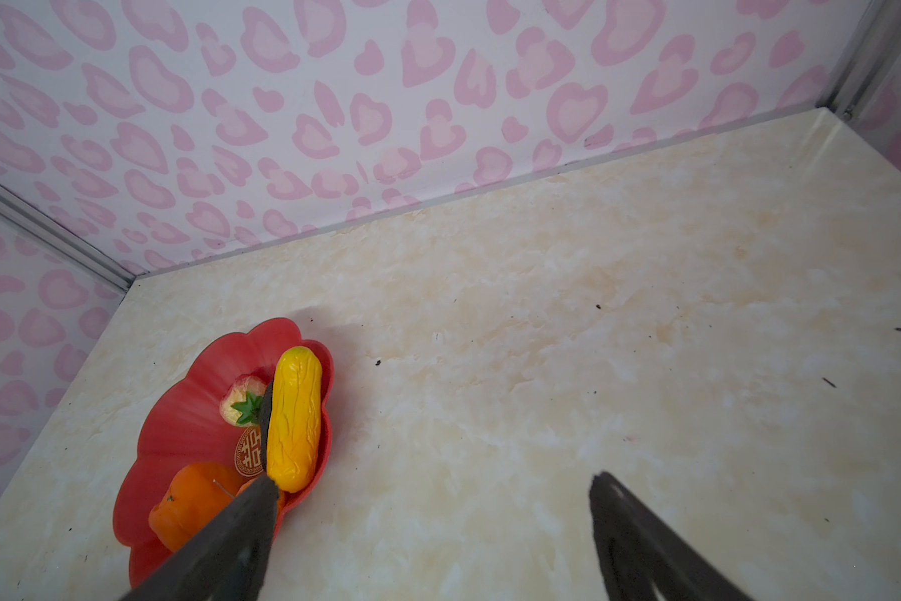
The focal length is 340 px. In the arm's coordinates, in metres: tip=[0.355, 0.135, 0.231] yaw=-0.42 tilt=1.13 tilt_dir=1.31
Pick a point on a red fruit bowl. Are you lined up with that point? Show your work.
Red fruit bowl: at (175, 416)
Going straight down, the gripper lands at: (519, 541)
Error right in the image: about -0.376 m
Error up in the image: about 0.124 m
Image right, in the arm's axes = (cos(yaw), sin(yaw)) = (cos(-0.42), sin(-0.42)) = (0.913, -0.408)
Image up, in the arm's axes = (-sin(yaw), cos(yaw)) = (0.408, 0.913)
Move = error right * image right + error up * image up = -0.376 * (0.913, -0.408) + 0.124 * (0.408, 0.913) = (-0.293, 0.267) m
New position = tip + move = (0.355, 0.135) + (-0.293, 0.267) = (0.062, 0.402) m
Length of the move = sqrt((-0.293)^2 + 0.267^2) = 0.396 m
Lined up (within 0.02 m)? 0.396 >= 0.02, so no
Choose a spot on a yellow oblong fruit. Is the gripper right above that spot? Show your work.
Yellow oblong fruit: at (294, 416)
Going straight down, the gripper lands at: (519, 541)
Error right in the image: about -0.179 m
Error up in the image: about 0.091 m
Image right, in the arm's axes = (cos(yaw), sin(yaw)) = (cos(-0.42), sin(-0.42)) = (0.913, -0.408)
Image up, in the arm's axes = (-sin(yaw), cos(yaw)) = (0.408, 0.913)
Move = error right * image right + error up * image up = -0.179 * (0.913, -0.408) + 0.091 * (0.408, 0.913) = (-0.126, 0.156) m
New position = tip + move = (0.355, 0.135) + (-0.126, 0.156) = (0.229, 0.291) m
Length of the move = sqrt((-0.126)^2 + 0.156^2) = 0.201 m
Lined up (within 0.02 m)? 0.201 >= 0.02, so no
